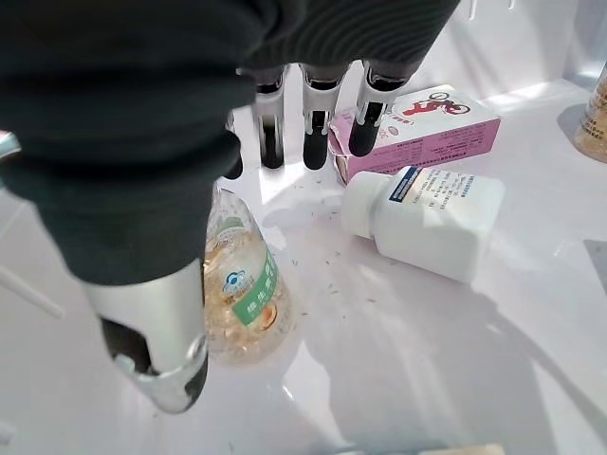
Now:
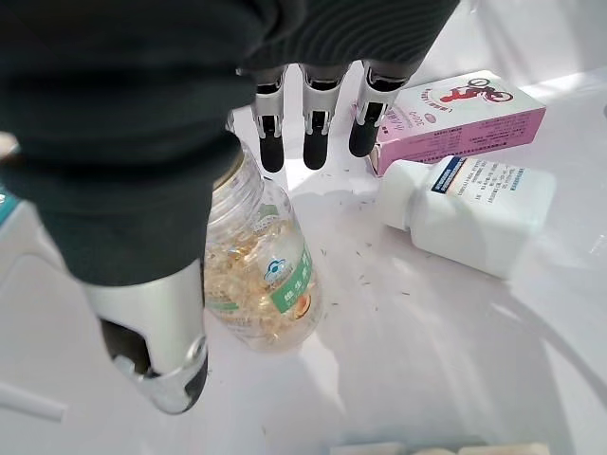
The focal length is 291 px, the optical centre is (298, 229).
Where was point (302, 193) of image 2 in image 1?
[275, 205]
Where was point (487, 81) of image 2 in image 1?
[447, 95]
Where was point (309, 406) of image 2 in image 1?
[276, 419]
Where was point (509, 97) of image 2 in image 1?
[467, 109]
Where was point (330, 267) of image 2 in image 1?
[300, 278]
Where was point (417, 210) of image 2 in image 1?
[378, 219]
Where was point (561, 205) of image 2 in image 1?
[518, 209]
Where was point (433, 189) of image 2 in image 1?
[391, 198]
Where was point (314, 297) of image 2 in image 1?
[281, 307]
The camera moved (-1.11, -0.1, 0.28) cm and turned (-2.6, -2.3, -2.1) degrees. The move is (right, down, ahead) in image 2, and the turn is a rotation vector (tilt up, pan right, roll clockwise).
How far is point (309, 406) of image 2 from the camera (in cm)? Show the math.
In image 1: (276, 419)
Lens distortion: small
With the camera's turn undone = (276, 419) rotated by (2.6, 2.3, 2.1) degrees = (282, 400)
Parallax in x = 282 - 309 = -27 px
Pixels from centre = 282 - 298 = -16 px
Depth = (focal length × move right - pixels from centre × move ahead) / parallax = (291 × (-1.11) - (-16) × 0.28) / (-27) = (-323.01 - (-4.48)) / (-27) = -318.53 / (-27) = 11.8 cm
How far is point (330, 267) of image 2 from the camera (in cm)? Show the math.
In image 1: (300, 278)
Lens distortion: small
With the camera's turn undone = (300, 278) rotated by (2.6, 2.3, 2.1) degrees = (310, 265)
Parallax in x = 310 - 330 = -20 px
Pixels from centre = 310 - 298 = 12 px
Depth = (focal length × move right - pixels from centre × move ahead) / parallax = (291 × (-1.11) - 12 × 0.28) / (-20) = (-323.01 - 3.36) / (-20) = -326.37 / (-20) = 16.3 cm
